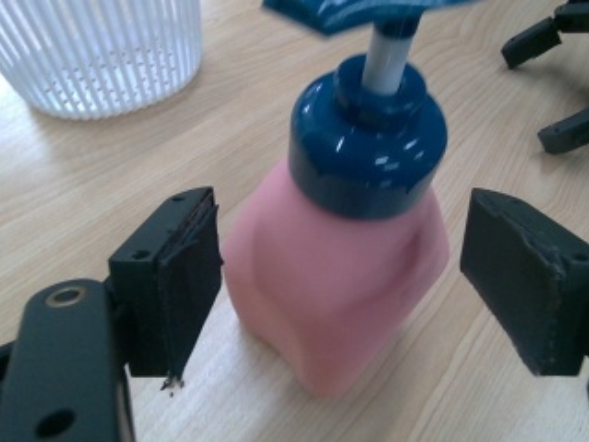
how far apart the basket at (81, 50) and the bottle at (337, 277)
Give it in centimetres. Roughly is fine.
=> 20 centimetres.
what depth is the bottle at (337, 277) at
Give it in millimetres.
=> 112 millimetres.
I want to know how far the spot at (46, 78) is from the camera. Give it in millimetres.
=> 234 millimetres.
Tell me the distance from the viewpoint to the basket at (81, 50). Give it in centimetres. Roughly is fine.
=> 23 centimetres.
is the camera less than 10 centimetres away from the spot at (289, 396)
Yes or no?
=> No.
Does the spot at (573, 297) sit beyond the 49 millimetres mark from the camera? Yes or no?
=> Yes.
